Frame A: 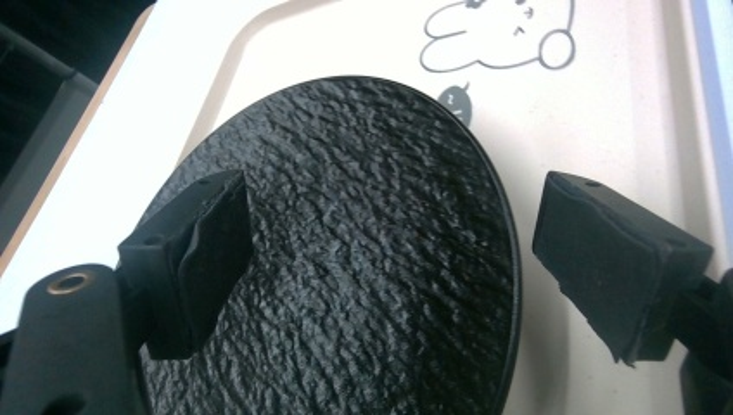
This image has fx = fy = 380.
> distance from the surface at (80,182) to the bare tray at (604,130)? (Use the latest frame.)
Around 41.1 cm.
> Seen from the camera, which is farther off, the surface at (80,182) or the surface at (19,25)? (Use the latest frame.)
The surface at (19,25).
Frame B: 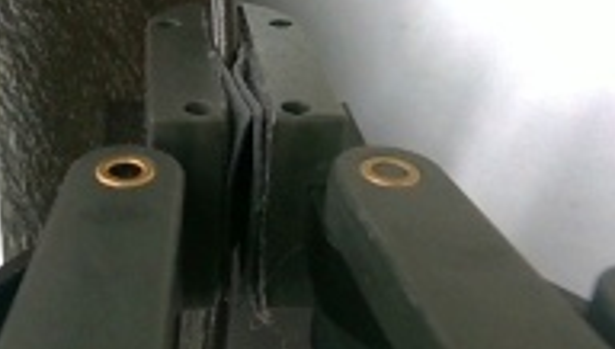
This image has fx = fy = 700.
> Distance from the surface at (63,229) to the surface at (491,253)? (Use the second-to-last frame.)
Around 36.4 cm.
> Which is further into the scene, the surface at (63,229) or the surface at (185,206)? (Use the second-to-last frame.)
The surface at (63,229).
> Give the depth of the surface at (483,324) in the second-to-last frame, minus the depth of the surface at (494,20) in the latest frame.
-3.0 cm.
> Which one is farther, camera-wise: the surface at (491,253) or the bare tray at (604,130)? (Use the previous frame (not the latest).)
The bare tray at (604,130).
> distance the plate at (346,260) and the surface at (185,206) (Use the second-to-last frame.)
Around 6.5 cm.
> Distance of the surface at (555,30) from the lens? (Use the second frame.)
Around 12.9 cm.
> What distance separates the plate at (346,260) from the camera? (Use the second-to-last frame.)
Around 13.6 cm.
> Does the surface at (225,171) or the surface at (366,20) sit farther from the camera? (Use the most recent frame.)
The surface at (366,20).
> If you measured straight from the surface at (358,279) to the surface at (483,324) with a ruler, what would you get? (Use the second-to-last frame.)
Around 4.4 cm.
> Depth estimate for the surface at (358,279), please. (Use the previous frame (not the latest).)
Around 13.1 cm.
